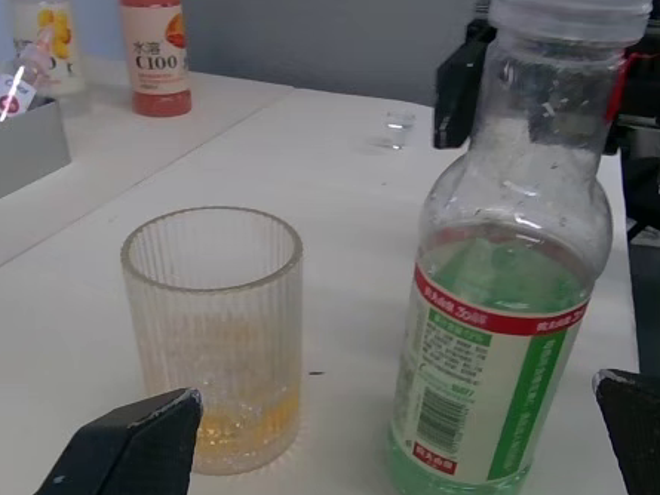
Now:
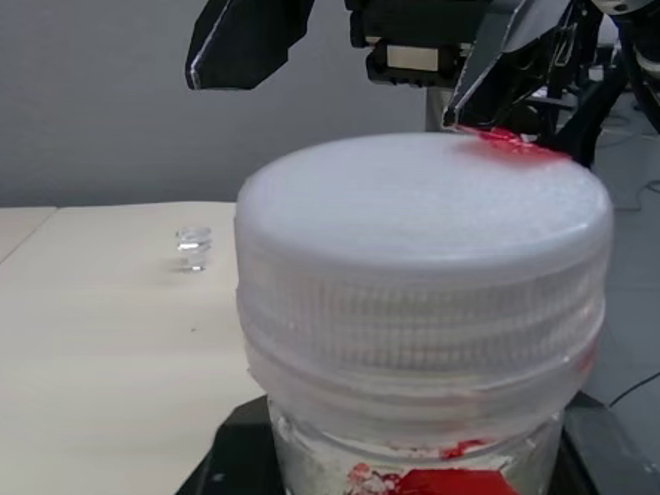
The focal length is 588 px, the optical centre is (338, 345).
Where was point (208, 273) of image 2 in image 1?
[403, 151]
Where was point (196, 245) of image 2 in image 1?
[401, 127]
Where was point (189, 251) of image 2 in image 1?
[394, 130]
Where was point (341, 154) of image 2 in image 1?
out of view
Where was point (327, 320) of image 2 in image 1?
out of view
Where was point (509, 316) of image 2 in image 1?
out of view
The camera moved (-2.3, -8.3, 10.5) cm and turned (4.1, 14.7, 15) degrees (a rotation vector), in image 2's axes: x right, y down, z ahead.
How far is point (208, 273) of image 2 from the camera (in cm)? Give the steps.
Same point in image 1: (403, 151)
Lens distortion: small
Without the rotation = (403, 151) rotated by (-4.1, -14.7, -15) degrees = (206, 203)
Disparity in y = 203 - 273 = -70 px
Pixels from centre = 203 - 345 = -142 px
Depth = (focal length * move down - pixels from centre * move ahead) / disparity = (588 * (-8.3) - (-142) * 10.5) / (-70) = (-4880.4 - (-1491)) / (-70) = -3389.4 / (-70) = 48.4 cm
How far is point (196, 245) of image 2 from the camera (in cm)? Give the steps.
Same point in image 1: (401, 127)
Lens distortion: small
Without the rotation = (401, 127) rotated by (-4.1, -14.7, -15) degrees = (198, 181)
Disparity in y = 181 - 245 = -64 px
Pixels from centre = 181 - 345 = -164 px
Depth = (focal length * move down - pixels from centre * move ahead) / disparity = (588 * (-8.3) - (-164) * 10.5) / (-64) = (-4880.4 - (-1722)) / (-64) = -3158.4 / (-64) = 49.4 cm
